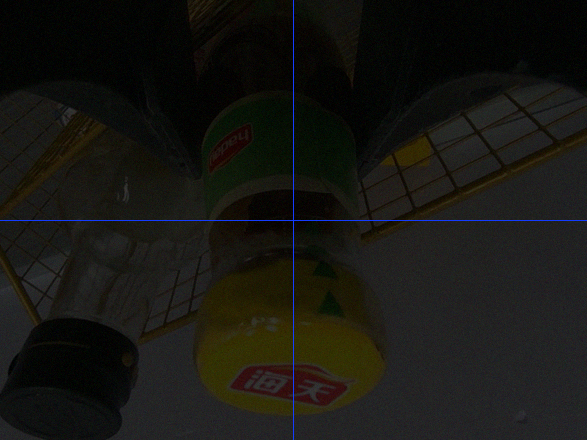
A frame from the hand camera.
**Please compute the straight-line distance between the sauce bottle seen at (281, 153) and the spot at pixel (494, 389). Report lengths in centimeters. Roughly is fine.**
20

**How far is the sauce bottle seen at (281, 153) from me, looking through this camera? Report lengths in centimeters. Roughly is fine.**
9

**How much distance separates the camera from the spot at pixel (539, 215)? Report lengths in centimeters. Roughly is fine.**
29

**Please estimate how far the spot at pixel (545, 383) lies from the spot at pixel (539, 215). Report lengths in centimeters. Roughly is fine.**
12

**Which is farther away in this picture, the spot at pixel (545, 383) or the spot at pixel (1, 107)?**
spot at pixel (1, 107)

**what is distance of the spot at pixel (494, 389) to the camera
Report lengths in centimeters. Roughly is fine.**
22

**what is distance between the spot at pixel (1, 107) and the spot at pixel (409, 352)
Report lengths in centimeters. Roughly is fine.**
39

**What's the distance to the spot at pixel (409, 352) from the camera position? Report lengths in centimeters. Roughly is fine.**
25

